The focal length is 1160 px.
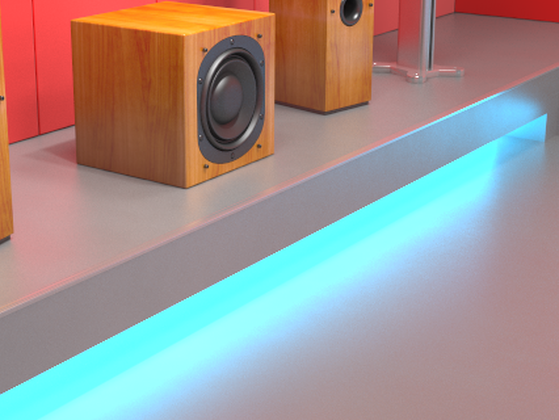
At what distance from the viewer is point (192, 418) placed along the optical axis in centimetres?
218

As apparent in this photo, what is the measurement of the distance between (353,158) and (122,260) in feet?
2.86

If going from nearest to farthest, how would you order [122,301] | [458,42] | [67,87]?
[122,301] < [67,87] < [458,42]

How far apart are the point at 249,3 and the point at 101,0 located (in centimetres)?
72

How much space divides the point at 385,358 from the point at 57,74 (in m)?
1.26

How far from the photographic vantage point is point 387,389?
7.55 ft

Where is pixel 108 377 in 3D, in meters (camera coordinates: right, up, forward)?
(-0.34, -0.33, 2.33)

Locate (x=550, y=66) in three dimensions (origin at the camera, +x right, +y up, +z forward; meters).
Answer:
(0.92, 0.49, 3.98)

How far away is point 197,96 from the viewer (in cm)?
264

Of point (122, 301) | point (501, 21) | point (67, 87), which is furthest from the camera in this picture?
point (501, 21)

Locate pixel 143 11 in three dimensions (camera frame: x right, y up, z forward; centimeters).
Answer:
(-34, 49, 286)

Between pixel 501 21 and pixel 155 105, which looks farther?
pixel 501 21

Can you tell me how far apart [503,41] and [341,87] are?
4.26 ft

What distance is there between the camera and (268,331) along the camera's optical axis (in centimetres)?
255

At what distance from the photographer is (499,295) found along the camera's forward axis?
2747 millimetres

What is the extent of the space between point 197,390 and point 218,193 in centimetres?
54

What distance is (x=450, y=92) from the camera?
362 cm

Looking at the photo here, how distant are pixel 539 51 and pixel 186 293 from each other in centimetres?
225

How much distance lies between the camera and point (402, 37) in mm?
3861

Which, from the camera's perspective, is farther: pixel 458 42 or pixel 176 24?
pixel 458 42

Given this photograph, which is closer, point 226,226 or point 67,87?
point 226,226

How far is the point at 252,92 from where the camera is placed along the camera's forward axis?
282 centimetres

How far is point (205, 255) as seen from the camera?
2479 millimetres
